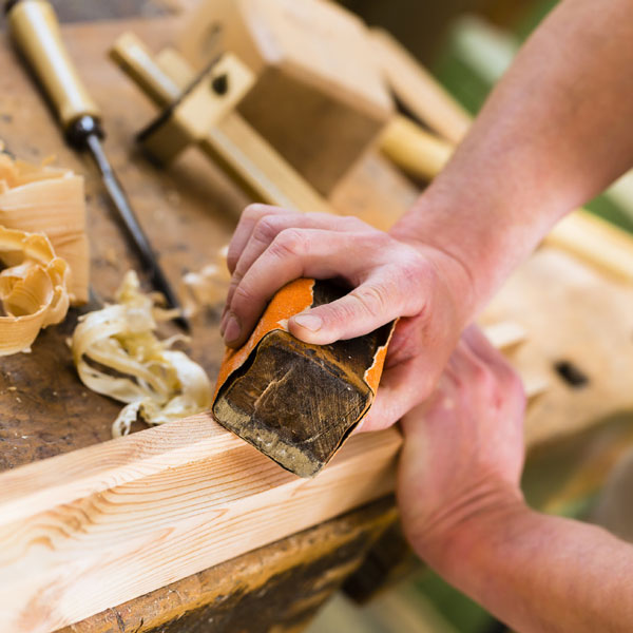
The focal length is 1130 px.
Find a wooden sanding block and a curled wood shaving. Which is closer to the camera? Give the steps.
Wooden sanding block: at (298, 384), depth ≈ 52.5 cm
Curled wood shaving: at (138, 362), depth ≈ 62.9 cm
Depths: 52.5 < 62.9
Closer to the camera: wooden sanding block
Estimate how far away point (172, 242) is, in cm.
78.7
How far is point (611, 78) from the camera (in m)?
0.69
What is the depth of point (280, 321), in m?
0.53
